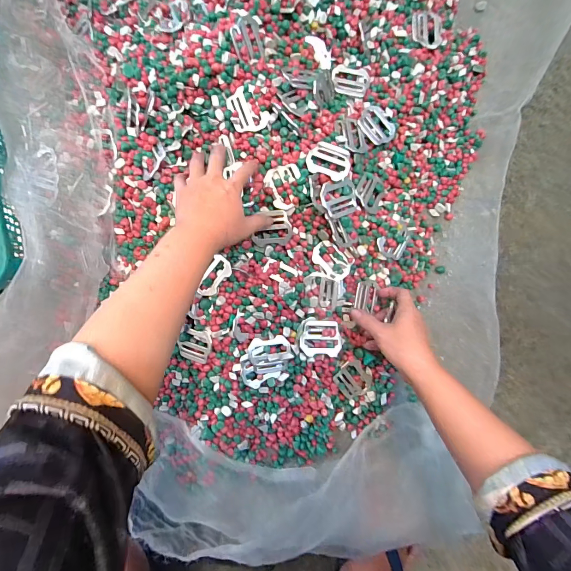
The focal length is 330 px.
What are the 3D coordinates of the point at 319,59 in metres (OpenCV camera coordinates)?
(0.048, -0.327, 0.480)

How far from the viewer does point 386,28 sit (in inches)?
19.93

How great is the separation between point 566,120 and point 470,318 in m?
0.364

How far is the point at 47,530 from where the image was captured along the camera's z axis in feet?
0.492

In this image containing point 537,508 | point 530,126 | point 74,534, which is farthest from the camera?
point 530,126

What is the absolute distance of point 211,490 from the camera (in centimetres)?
46.5

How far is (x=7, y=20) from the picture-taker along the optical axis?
485 millimetres

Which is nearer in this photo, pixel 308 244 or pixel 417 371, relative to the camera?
pixel 417 371

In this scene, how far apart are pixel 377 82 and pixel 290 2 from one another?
0.536 feet

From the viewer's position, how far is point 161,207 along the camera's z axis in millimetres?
450

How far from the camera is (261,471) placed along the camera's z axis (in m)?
0.460

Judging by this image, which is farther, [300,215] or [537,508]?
[300,215]

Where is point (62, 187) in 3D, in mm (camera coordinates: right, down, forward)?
(-318, -139, 448)

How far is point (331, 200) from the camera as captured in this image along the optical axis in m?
0.449

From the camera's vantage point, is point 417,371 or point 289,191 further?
point 289,191

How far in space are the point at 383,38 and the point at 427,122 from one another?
144 millimetres

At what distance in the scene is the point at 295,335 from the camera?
1.498 ft

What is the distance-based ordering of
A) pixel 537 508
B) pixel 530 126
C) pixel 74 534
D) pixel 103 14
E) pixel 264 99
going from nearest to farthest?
pixel 74 534 → pixel 537 508 → pixel 264 99 → pixel 103 14 → pixel 530 126

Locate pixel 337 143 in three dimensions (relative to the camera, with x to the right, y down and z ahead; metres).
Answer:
(0.069, -0.193, 0.451)

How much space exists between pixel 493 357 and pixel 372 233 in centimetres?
25.9

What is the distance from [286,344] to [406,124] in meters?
0.375

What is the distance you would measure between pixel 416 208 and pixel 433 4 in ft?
1.081

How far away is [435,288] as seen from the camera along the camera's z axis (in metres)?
0.523
